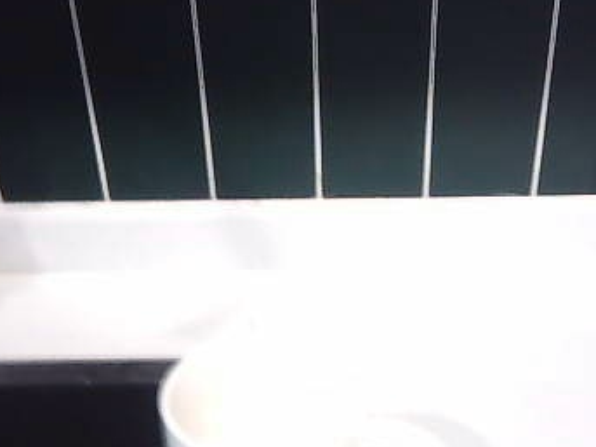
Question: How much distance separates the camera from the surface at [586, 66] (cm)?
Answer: 53 centimeters

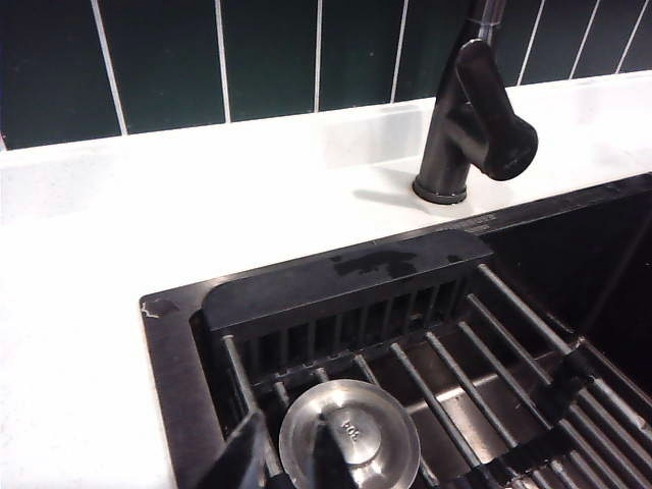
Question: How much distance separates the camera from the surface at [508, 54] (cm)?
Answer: 46 centimeters

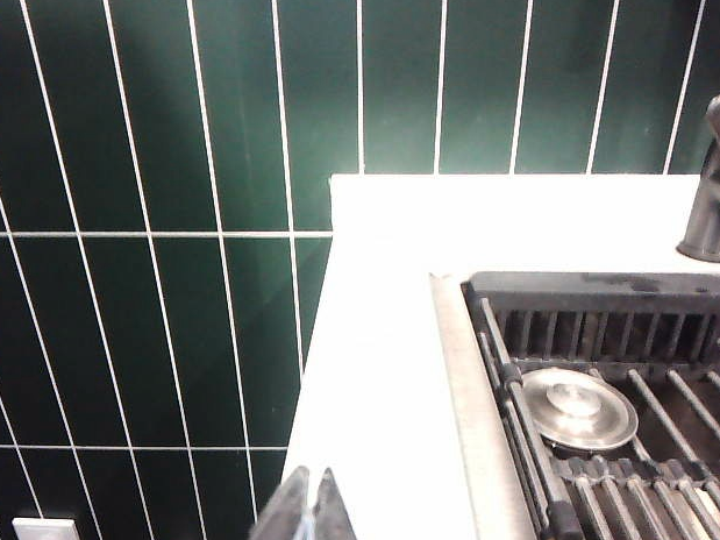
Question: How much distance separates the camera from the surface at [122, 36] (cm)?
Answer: 49 centimeters

